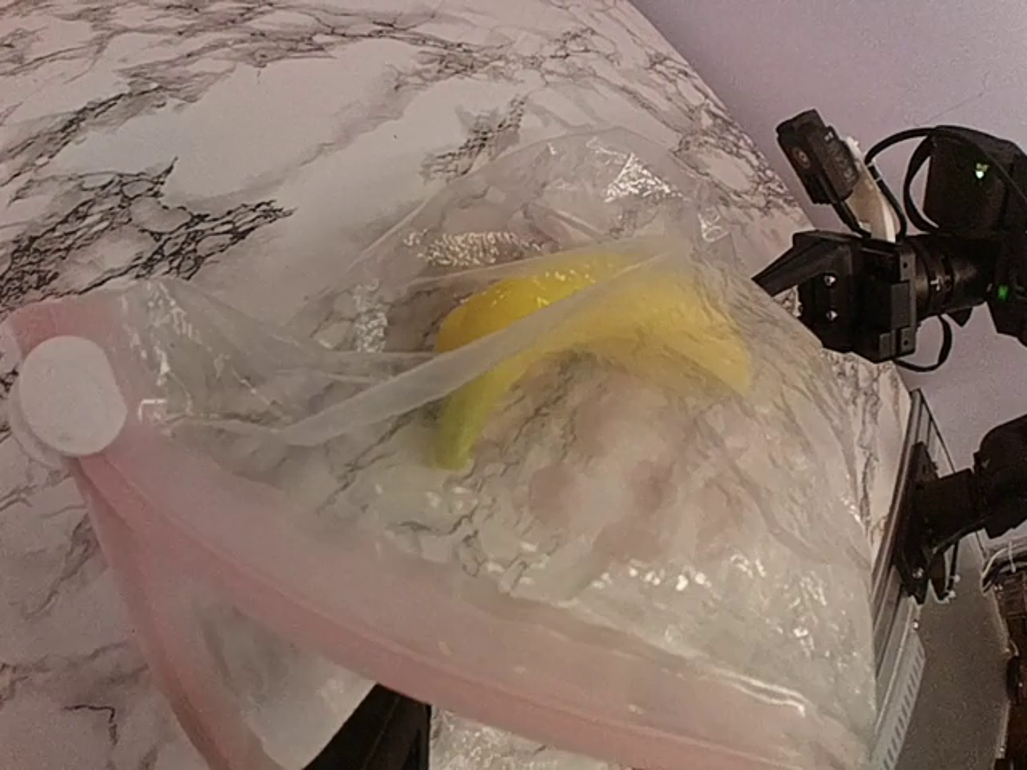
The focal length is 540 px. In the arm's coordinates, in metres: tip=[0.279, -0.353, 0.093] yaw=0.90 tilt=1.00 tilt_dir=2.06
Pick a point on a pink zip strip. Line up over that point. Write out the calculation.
Pink zip strip: at (482, 618)
Going straight down, the gripper lands at: (390, 657)
Gap right in the image ≈ 0.032 m
Gap up in the image ≈ 0.015 m
Image right, in the arm's axes = (cos(yaw), sin(yaw)) = (cos(0.90), sin(0.90)) = (0.622, 0.783)
Image up, in the arm's axes = (-sin(yaw), cos(yaw)) = (-0.783, 0.622)
Move = gap right · image right + gap up · image up = 0.032 · (0.622, 0.783) + 0.015 · (-0.783, 0.622) = (0.008, 0.034) m
Goal = tip + move = (0.279, -0.353) + (0.008, 0.034) = (0.287, -0.319) m
Distance to move = √(0.008² + 0.034²) = 0.035 m
Lined up already (within 0.02 m)? 0.035 ≥ 0.02, so no
